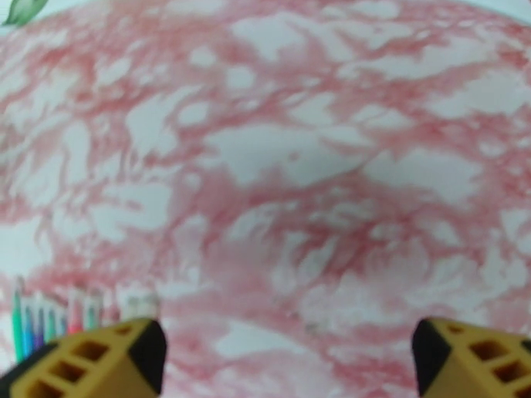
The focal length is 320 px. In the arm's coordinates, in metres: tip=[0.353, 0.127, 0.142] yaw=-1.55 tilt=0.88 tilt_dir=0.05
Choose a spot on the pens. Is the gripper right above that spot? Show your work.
Pens: pixel (70, 314)
Going straight down, the gripper lands at: (301, 328)
Error right in the picture ~ -0.204 m
Error up in the picture ~ -0.010 m (measured in the arm's xy plane; from this camera angle, the point appears above the landing spot)
Picture right, in the arm's axes = (cos(yaw), sin(yaw)) = (cos(-1.55), sin(-1.55)) = (0.021, -1.000)
Picture up, in the arm's axes = (-sin(yaw), cos(yaw)) = (1.000, 0.021)
Move = error right * picture right + error up * picture up = -0.204 * (0.021, -1.000) + (-0.010) * (1.000, 0.021) = (-0.014, 0.204) m
Target = tip + move = (0.353, 0.127) + (-0.014, 0.204) = (0.339, 0.331) m
Distance to move = sqrt((-0.014)**2 + 0.204**2) = 0.204 m
Lined up (within 0.02 m)? 0.204 >= 0.02, so no
